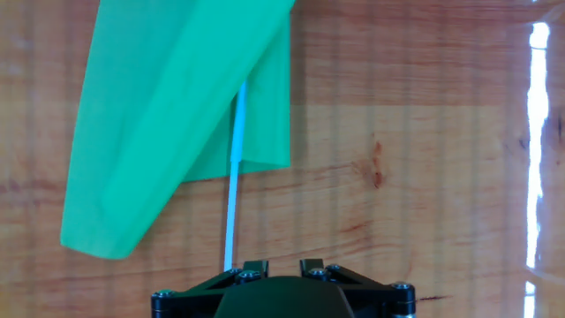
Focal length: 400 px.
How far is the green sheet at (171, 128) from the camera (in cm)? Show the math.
Real size ≈ 22.3 cm
Edge pixels: (75, 126), (288, 131)
Apparent size = √((288 - 75)² + (131 - 126)²) = 213 px
Distance from the camera = focal length · real size / apparent size = 400 · 22.3 / 213 = 41.9 cm
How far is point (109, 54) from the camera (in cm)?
41.8
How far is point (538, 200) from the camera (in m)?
0.460
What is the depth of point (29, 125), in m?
0.415
